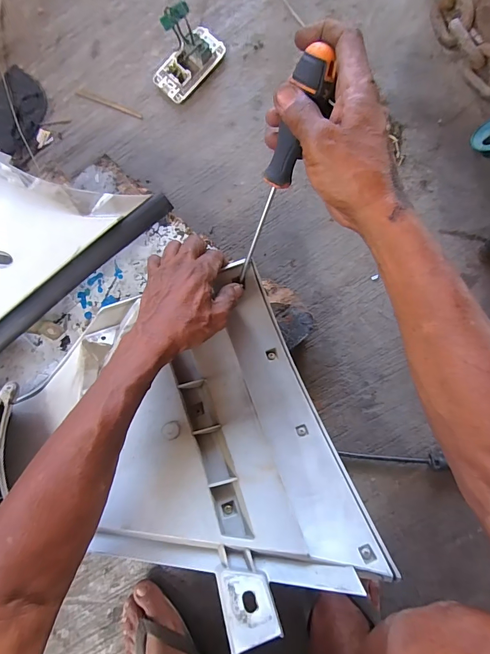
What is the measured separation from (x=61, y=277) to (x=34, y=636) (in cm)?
36.4

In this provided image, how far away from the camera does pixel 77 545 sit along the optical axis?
0.908 feet

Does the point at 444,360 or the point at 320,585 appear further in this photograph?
the point at 320,585

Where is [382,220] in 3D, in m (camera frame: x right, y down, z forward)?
(0.101, -0.078, 0.257)

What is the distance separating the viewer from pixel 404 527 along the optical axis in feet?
1.53

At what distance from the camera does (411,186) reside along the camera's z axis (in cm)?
50.0

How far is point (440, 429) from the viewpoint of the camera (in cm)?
27.1

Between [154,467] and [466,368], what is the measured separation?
1.083 ft

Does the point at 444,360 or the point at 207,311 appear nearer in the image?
the point at 444,360

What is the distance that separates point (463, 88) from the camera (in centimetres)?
46.3

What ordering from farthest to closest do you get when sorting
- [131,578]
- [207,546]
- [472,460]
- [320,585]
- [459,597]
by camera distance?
[131,578], [459,597], [207,546], [320,585], [472,460]

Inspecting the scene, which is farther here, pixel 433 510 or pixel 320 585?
pixel 433 510

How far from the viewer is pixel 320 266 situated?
0.51 meters

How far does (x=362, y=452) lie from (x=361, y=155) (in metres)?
0.39

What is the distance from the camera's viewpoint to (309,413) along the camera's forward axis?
1.382 ft

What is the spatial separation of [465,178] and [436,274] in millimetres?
327

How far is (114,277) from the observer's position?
0.51 metres

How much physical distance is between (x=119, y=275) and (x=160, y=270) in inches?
6.24

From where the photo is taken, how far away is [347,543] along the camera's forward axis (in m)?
0.34

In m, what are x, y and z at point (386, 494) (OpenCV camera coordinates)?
(0.201, 0.238, 0.476)

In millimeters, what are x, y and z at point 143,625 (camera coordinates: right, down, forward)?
(-143, 421, 468)

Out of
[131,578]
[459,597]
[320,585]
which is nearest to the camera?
[320,585]

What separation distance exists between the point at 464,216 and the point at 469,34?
0.21 metres
